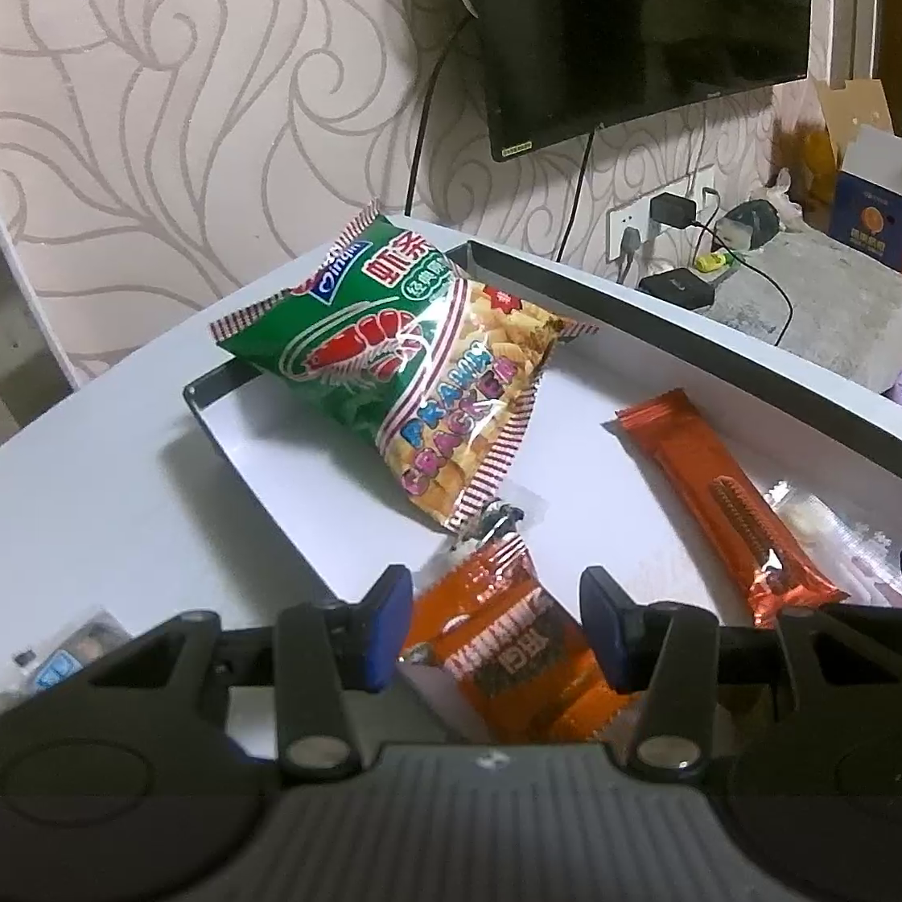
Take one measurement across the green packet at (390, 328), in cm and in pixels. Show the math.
Actual span ≈ 10.5 cm
Opposite edges: (318, 269), (522, 435)
Span in pixels = √((522 - 318)² + (435 - 269)²) = 263 px
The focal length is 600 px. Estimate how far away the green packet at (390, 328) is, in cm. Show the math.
Depth = focal length · actual span / span in pixels = 600 · 10.5 / 263 = 24.0 cm
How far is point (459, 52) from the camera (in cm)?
54.0
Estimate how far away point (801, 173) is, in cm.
122.5
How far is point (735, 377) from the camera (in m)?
0.225
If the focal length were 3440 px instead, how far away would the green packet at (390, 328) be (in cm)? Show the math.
Depth = focal length · actual span / span in pixels = 3440 · 10.5 / 263 = 137.3 cm
